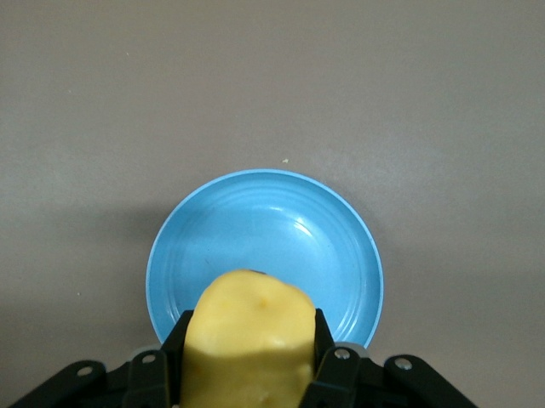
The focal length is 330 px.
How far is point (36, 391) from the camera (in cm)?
9.7
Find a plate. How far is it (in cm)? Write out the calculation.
Position in the image: (275, 223)
Edge pixels: (150, 254), (379, 259)
Size in pixels = √((379 − 150)² + (259 − 254)²) = 229 px
Actual size ≈ 18.9 cm
Distance = focal length × actual size ÷ size in pixels = 330 × 18.9 ÷ 229 = 27.2 cm
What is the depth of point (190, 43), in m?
0.30
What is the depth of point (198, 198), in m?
0.28
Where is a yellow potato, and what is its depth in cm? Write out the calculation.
Position in the image: (249, 348)
Edge pixels: (186, 337), (313, 343)
Size in pixels = √((313 − 186)² + (343 − 337)²) = 127 px
Actual size ≈ 5.2 cm
Distance = focal length × actual size ÷ size in pixels = 330 × 5.2 ÷ 127 = 13.5 cm
